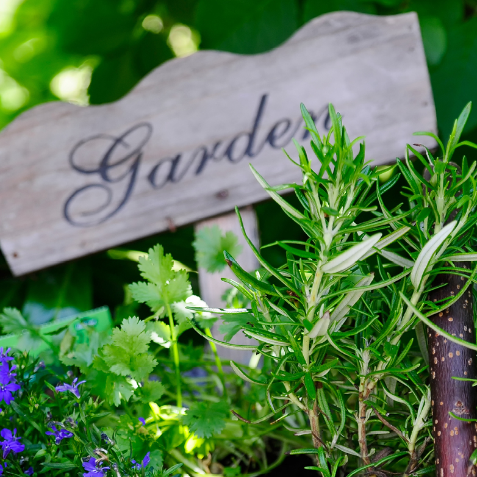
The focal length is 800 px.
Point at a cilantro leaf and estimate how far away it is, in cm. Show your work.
Pixel: (160, 281)
Endpoints: (149, 251), (169, 305)
Size in pixels = sqrt((169 - 149)^2 + (305 - 251)^2) = 58 px
Physical size ≈ 3.1 cm
Depth = focal length * physical size / size in pixels = 800 * 3.1 / 58 = 42.8 cm
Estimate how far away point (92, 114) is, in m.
0.57
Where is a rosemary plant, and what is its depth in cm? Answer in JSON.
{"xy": [360, 325], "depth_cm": 37.1}
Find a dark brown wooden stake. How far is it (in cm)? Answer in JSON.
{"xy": [457, 464], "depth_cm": 34.6}
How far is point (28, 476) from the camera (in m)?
0.40
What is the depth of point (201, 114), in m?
0.56
